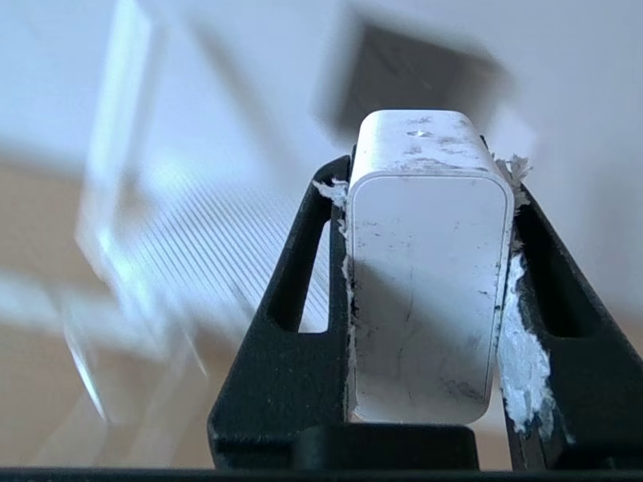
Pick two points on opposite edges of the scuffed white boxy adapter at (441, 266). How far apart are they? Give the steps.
Physical span ≈ 3.1 cm
Endpoints: (350, 265), (506, 267)
Span in pixels = √((506 - 350)² + (267 - 265)²) = 156 px
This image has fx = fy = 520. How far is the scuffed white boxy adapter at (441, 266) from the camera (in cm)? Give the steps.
Distance = focal length · physical span / span in pixels = 520 · 3.1 / 156 = 10.3 cm
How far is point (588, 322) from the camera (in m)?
0.090
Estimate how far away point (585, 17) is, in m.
0.309
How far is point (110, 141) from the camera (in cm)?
39.2
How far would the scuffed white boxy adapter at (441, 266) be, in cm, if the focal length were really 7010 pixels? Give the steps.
Distance = focal length · physical span / span in pixels = 7010 · 3.1 / 156 = 139.3 cm
